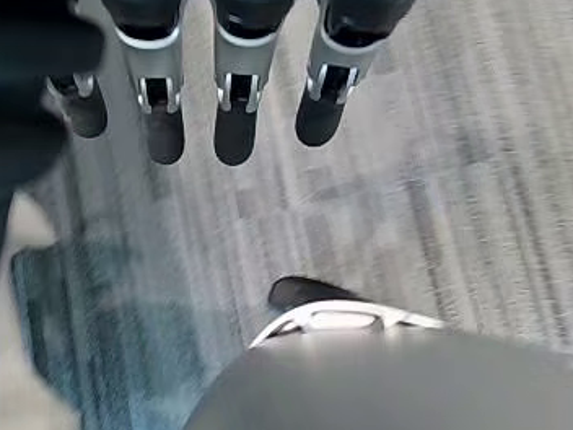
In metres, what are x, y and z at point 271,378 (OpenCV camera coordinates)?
(-0.004, 0.042, 0.122)

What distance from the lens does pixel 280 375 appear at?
123mm

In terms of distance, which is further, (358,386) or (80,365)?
(80,365)

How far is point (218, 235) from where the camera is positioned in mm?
532

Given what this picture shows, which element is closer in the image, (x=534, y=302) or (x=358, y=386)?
(x=358, y=386)

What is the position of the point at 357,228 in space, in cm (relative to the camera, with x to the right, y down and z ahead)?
(7.1, 1.5, 52.5)

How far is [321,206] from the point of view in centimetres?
53.3

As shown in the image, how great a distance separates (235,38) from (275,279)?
40.1 cm

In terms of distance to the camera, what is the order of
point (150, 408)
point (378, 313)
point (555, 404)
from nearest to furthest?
point (555, 404) → point (378, 313) → point (150, 408)

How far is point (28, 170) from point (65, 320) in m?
0.523

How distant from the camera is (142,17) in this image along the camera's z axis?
11.1 centimetres

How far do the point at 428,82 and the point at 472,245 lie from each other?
173 millimetres

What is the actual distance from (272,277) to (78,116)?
0.402 metres

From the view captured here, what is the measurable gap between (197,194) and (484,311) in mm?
312

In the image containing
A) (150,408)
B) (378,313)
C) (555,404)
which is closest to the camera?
(555,404)

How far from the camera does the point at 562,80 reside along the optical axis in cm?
54.7

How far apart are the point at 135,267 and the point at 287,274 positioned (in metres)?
0.169

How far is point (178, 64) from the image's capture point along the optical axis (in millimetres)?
145

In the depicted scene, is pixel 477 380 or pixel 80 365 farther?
pixel 80 365

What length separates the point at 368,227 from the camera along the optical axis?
1.721 feet

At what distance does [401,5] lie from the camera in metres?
0.109

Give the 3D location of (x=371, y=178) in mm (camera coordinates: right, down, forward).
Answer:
(85, -36, 537)

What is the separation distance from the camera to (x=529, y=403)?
10.8 centimetres
